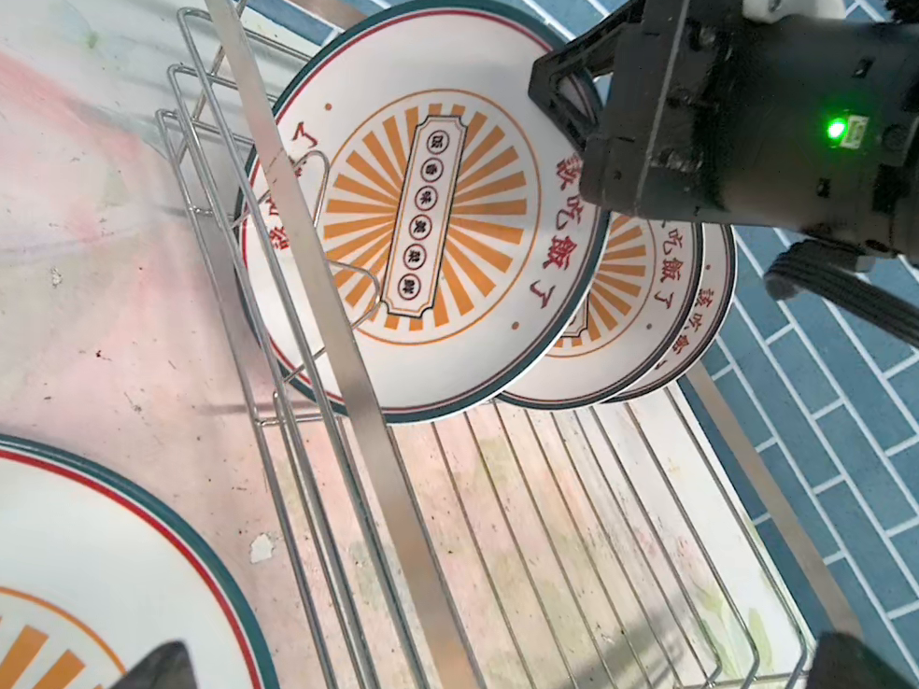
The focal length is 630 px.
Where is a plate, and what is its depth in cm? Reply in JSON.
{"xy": [441, 176], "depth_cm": 27.9}
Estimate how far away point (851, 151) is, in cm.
14.0
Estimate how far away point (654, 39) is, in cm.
16.2
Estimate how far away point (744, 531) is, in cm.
61.8
